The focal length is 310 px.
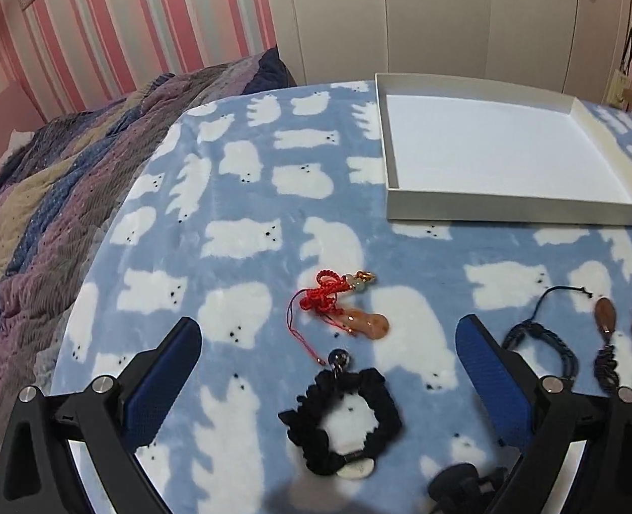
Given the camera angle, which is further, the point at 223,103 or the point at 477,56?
the point at 477,56

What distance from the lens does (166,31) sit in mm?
1277

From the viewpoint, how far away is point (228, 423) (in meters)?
0.173

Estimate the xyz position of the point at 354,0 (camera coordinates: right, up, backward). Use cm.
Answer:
(12.2, 84.9, -77.1)

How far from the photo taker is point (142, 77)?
149.5 centimetres

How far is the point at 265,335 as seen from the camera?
207 millimetres

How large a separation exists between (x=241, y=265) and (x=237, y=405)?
4.35 inches

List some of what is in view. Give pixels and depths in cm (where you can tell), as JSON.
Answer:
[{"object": "dark cord bracelet", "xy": [545, 336]}, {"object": "black scrunchie", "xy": [342, 421], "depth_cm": 16.9}, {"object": "brown teardrop pendant", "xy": [605, 320]}, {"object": "black hair clip", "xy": [463, 491]}, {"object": "blue blanket", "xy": [246, 194], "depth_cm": 29.1}, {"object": "red-corded pendant", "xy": [342, 310], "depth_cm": 20.8}]

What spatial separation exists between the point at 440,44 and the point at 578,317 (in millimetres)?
1100

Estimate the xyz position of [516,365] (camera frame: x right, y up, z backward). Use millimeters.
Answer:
(58, -33, -73)

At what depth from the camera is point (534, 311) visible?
0.186m

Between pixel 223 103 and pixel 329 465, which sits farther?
pixel 223 103

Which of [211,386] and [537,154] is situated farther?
[537,154]

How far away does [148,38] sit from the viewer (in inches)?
50.86

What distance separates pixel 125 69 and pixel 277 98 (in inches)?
71.26

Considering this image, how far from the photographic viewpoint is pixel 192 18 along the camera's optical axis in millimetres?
1236

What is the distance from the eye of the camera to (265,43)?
4.530 feet

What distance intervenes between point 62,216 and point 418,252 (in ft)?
3.149
